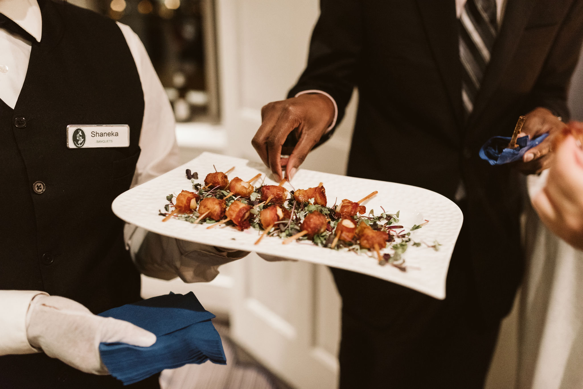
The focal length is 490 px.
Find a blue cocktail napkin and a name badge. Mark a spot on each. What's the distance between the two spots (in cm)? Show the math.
Blue cocktail napkin: at (505, 154), depth ≈ 66.3 cm
Name badge: at (97, 136), depth ≈ 62.9 cm
Difference across the image ≈ 54.2 cm
Depth difference = 66.3 - 62.9 = 3.4 cm
Distance = sqrt(difference across the image^2 + depth difference^2) = sqrt(54.2^2 + 3.4^2) = 54.3 cm
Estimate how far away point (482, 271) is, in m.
0.844
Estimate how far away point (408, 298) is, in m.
0.875
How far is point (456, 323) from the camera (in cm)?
91.7
